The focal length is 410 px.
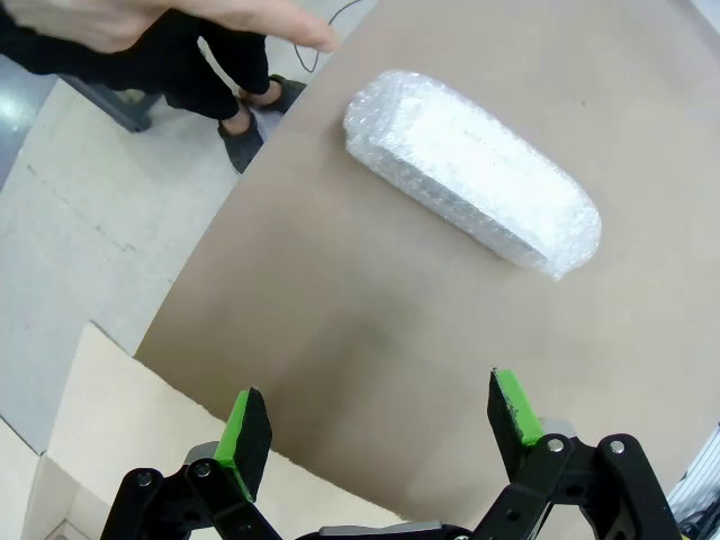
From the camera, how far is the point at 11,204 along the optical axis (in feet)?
3.62

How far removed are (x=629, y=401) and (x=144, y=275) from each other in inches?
49.88

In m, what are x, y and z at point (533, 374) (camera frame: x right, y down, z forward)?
(0.147, 0.083, 0.314)

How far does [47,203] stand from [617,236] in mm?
1559

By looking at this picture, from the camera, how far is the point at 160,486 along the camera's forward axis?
0.08 m

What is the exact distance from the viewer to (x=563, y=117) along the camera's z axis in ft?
0.94

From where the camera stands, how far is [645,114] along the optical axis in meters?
0.29

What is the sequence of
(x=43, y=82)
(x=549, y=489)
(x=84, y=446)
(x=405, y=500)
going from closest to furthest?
(x=549, y=489) < (x=84, y=446) < (x=405, y=500) < (x=43, y=82)

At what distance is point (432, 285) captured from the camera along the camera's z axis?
0.984 ft

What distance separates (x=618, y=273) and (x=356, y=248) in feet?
0.75

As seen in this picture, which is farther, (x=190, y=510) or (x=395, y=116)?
(x=395, y=116)

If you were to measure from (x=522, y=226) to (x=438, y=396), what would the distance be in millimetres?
158

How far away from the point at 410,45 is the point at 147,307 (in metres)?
1.18

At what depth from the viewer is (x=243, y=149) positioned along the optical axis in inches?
42.40

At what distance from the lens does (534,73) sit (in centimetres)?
28.2

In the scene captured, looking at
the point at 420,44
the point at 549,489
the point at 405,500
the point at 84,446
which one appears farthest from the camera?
the point at 405,500

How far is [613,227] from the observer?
0.30 m

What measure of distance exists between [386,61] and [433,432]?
29.6cm

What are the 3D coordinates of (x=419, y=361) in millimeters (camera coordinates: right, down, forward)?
(46, 67, 307)

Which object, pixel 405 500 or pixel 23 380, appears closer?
pixel 405 500

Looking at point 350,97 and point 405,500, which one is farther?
point 405,500

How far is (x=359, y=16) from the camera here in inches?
43.88

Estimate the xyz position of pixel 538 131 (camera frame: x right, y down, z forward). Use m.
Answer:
(0.142, -0.114, 0.288)
